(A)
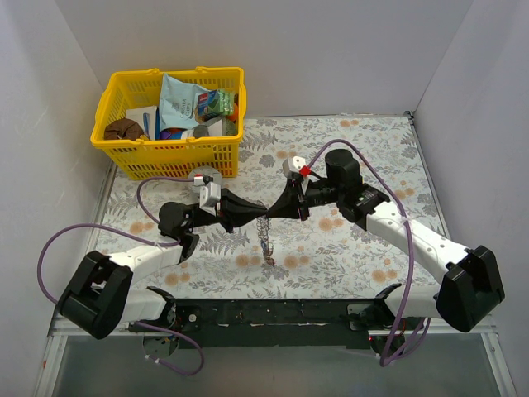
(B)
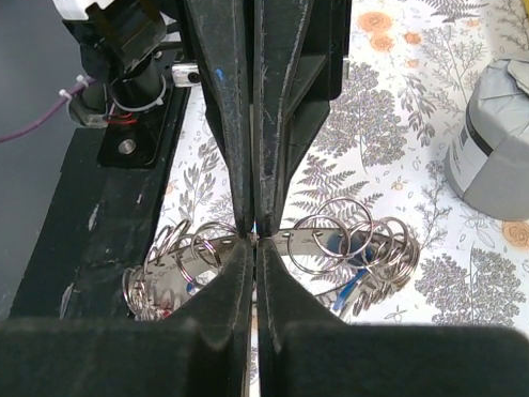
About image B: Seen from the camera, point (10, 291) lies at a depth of 16.1 inches.
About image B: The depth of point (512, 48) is 19.8 inches.
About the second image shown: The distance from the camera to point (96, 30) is 15.0 inches.
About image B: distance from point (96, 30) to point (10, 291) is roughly 10.5 inches
